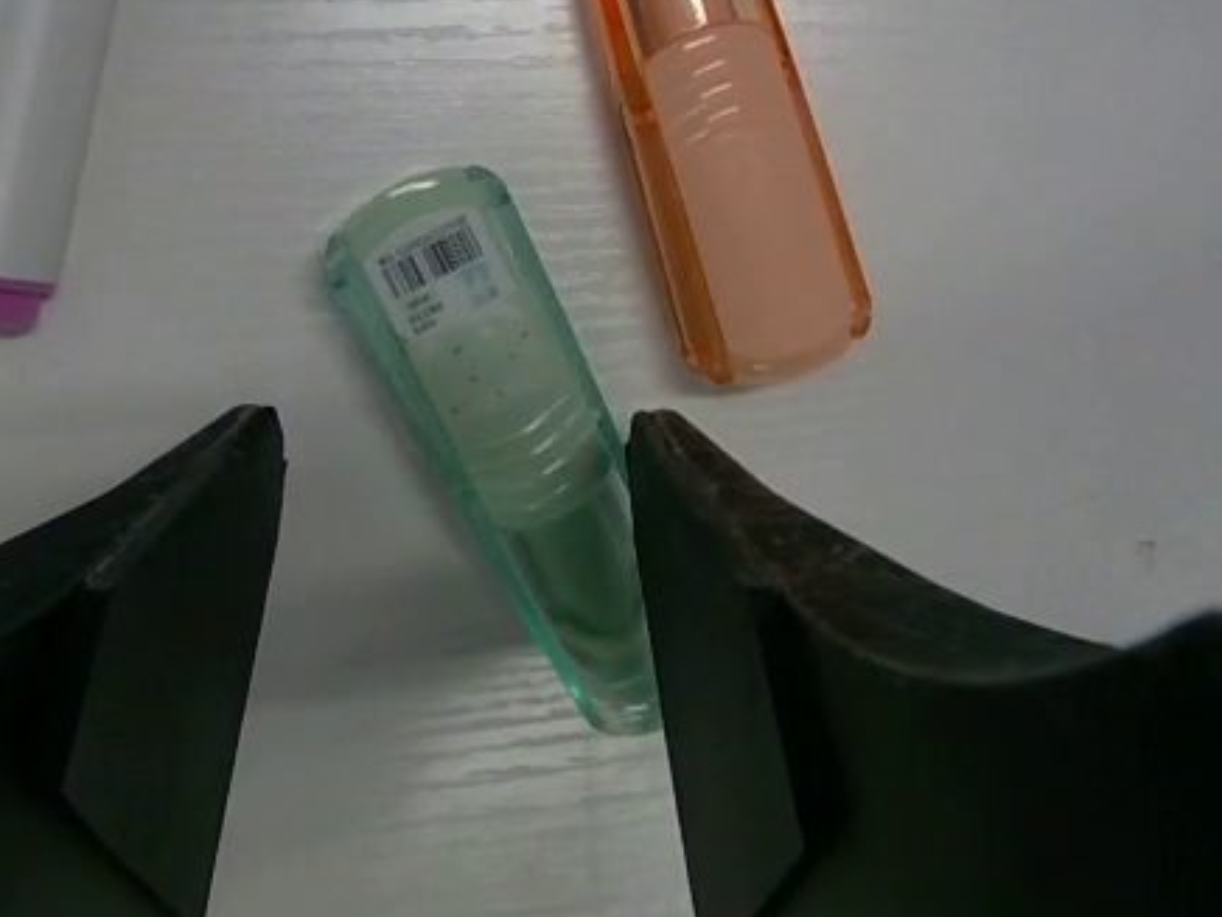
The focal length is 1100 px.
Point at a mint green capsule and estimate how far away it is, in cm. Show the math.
Location: (433, 267)
Endpoints: (452, 493), (610, 414)
Size in the image = √((610 - 452)² + (493 - 414)²) = 177 px
Physical size ≈ 2.4 cm
Depth = focal length × physical size / size in the image = 1100 × 2.4 / 177 = 14.9 cm
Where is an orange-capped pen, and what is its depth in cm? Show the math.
Location: (769, 293)
Endpoints: (620, 100), (787, 53)
Size in the image = √((787 - 620)² + (100 - 53)²) = 173 px
Physical size ≈ 2.4 cm
Depth = focal length × physical size / size in the image = 1100 × 2.4 / 173 = 15.3 cm
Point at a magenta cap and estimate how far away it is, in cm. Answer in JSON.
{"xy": [1, 307], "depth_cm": 14.3}
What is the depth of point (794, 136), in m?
0.15
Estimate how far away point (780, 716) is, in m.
0.07
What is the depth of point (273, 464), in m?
0.14
